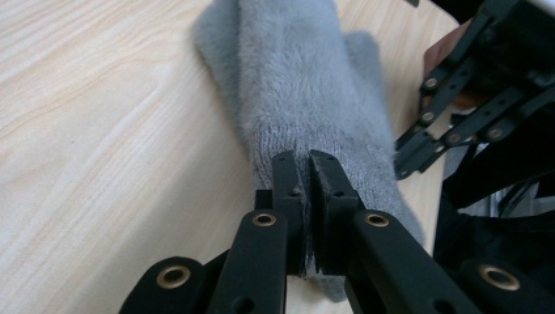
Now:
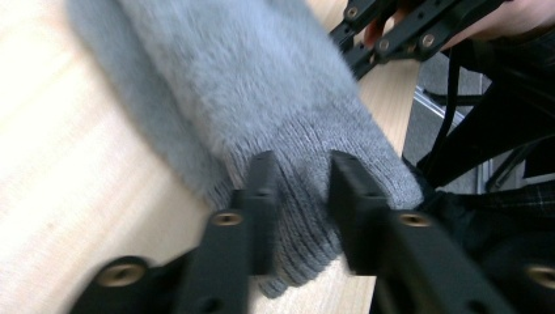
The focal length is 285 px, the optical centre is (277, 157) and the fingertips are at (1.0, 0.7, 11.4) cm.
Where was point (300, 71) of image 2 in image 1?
[350, 106]
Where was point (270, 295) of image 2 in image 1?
[333, 299]
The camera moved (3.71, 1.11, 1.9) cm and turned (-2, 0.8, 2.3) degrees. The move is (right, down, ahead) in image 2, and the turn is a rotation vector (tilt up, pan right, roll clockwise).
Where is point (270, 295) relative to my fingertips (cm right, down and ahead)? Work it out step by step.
In image 1: (333, 299)
Lens distortion: small
Without the rotation = (333, 299) rotated by (2, -0.8, -2.3) degrees = (333, 284)
Shift in x = 333 - 270 = 63 px
Pixels from centre = 333 - 277 = 56 px
Depth = (focal length · move right - pixels from centre · move ahead) / shift = (285 · 3.71 - 56 · 1.9) / 63 = (1057.35 - 106.4) / 63 = 950.95 / 63 = 15.1 cm
Right of the camera = (x - centre x) · depth / focal length = (270 - 277) · 15.1 / 285 = -0.4 cm
Down from the camera = (y - centre y) · depth / focal length = (295 - 157) · 15.1 / 285 = 7.3 cm
Offset = (right, down, depth) - fingertips = (-0.4, 7.3, 15.1) - (1.0, 0.7, 11.4) = (-1.4, 6.6, 3.7) cm
Between the fingers? no
